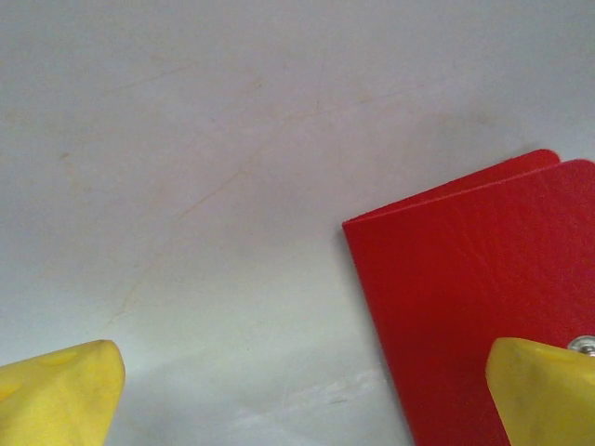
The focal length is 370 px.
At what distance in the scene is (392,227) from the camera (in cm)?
12.8

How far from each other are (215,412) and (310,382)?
0.04 m

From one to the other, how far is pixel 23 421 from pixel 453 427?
0.430 feet

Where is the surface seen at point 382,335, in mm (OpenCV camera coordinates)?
(31, 41, 132)

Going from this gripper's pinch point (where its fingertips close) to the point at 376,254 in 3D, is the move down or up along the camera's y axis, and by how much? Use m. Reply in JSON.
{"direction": "up", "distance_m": 0.024}

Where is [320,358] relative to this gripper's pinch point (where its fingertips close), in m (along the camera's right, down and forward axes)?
(0.007, 0.015, 0.040)

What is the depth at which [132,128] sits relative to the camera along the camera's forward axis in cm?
12.7

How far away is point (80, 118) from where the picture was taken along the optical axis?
12.5 centimetres

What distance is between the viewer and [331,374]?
135 mm

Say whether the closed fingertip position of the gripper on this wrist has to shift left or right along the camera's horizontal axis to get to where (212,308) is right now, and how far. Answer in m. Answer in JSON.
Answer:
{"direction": "left", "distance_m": 0.032}

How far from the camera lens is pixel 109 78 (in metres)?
0.12

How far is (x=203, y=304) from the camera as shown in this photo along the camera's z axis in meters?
0.13

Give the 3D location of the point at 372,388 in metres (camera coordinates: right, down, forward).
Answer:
(0.028, 0.062, 0.136)

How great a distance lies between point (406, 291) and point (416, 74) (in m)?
0.08

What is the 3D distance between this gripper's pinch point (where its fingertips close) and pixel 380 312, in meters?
0.05

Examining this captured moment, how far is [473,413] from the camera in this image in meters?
0.13

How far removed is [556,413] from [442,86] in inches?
4.24

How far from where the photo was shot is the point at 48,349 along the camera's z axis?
127mm

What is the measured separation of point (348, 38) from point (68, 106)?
101mm

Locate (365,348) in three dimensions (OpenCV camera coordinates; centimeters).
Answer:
(2.5, 4.7, 13.5)

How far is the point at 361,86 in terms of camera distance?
13.2 centimetres

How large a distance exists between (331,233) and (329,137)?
0.113 ft
